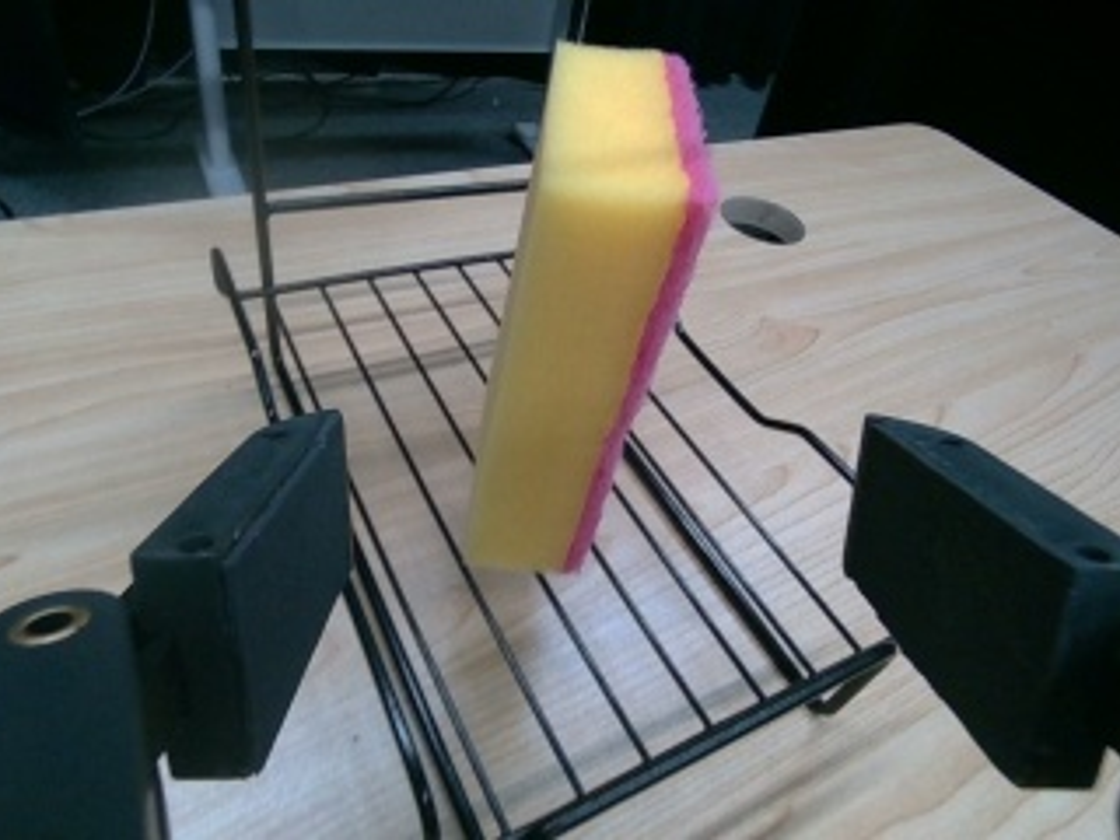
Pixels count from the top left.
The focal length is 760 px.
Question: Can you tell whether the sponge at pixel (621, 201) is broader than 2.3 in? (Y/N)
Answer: N

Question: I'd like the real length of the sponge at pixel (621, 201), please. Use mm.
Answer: 122 mm

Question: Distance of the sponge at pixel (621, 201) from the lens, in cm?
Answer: 12.5 cm

